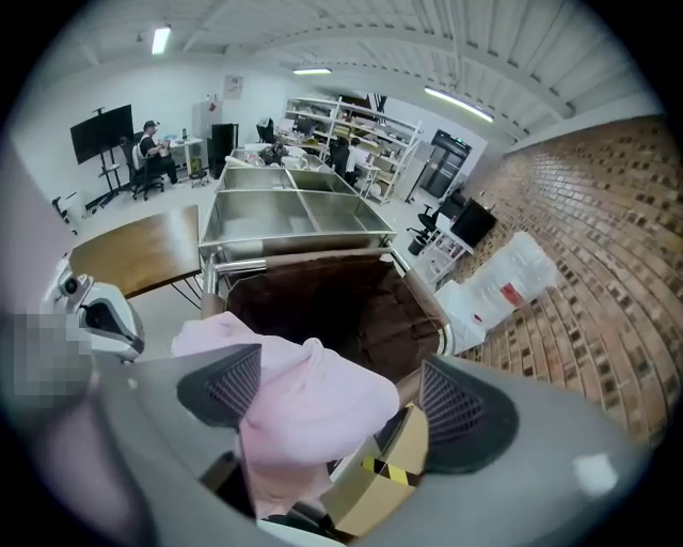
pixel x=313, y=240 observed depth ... 33.5cm
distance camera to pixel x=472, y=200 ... 148.8cm
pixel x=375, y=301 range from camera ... 52.7cm
